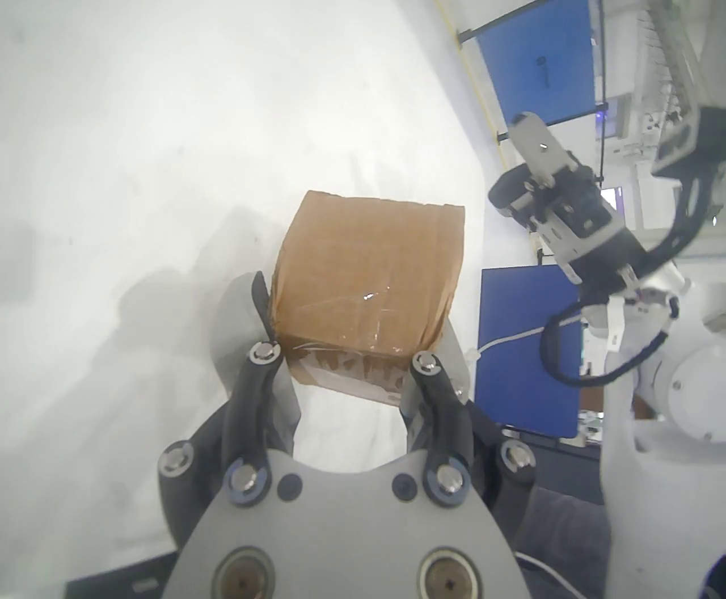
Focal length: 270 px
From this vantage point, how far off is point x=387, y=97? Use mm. About 328 millimetres
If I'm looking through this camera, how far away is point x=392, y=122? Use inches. About 13.2 inches
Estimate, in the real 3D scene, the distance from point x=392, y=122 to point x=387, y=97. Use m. About 0.029 metres
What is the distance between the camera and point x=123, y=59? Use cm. About 13.1 centimetres
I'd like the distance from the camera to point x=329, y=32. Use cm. About 25.1 centimetres
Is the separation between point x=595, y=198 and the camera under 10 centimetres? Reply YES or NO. NO
